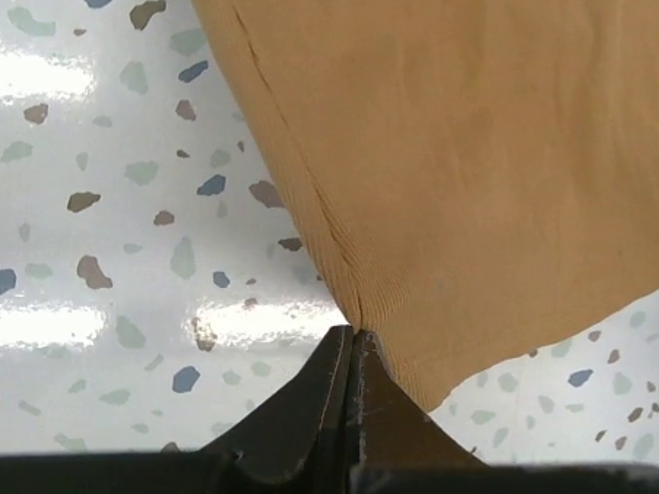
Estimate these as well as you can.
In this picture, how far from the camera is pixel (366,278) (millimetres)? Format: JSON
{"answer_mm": 314}
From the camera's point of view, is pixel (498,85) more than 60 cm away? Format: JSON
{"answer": false}
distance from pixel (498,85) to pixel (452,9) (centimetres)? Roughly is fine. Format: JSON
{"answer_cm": 5}
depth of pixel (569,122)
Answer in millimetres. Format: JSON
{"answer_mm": 335}
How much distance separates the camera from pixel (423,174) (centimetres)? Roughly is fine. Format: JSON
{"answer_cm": 31}
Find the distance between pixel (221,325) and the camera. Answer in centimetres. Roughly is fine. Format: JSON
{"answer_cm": 31}
